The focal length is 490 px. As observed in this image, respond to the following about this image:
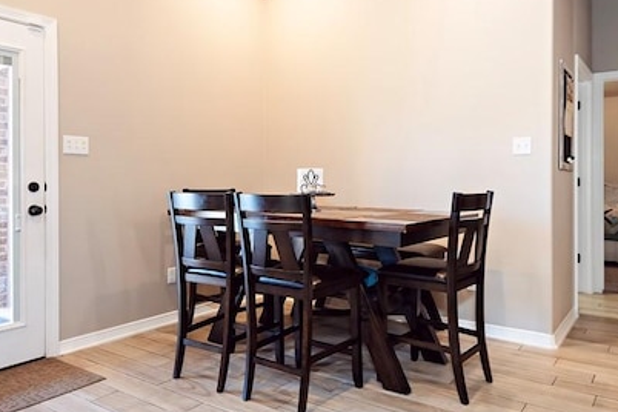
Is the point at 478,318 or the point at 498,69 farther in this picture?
the point at 498,69

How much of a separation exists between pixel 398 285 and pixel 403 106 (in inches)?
63.8

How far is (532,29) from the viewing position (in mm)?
2957

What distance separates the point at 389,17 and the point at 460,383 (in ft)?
8.52

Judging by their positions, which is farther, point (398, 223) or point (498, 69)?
point (498, 69)

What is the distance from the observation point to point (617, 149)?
25.0ft

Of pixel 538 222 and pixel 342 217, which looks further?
pixel 538 222

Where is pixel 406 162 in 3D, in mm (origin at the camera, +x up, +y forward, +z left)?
(318, 3546, -717)

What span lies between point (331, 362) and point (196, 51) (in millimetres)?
2450

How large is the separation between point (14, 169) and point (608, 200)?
715 centimetres

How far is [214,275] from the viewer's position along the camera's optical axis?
8.45ft

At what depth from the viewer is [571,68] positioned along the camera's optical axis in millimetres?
3440

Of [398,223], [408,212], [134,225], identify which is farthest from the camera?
[134,225]

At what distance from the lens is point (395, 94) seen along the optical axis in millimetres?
3574

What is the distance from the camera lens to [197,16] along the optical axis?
3.75 m

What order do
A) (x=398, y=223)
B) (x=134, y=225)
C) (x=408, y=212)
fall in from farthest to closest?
(x=134, y=225) → (x=408, y=212) → (x=398, y=223)

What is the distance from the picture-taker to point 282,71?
13.8ft

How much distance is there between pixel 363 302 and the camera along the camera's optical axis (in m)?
2.44

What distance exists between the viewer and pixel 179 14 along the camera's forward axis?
3613 millimetres

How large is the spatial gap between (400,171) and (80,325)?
2.32 meters

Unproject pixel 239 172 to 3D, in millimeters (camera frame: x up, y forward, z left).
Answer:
(273, 4138, 567)

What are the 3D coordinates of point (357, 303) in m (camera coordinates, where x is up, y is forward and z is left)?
(-0.48, 2.39, -0.24)

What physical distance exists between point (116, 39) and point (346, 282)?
2195mm
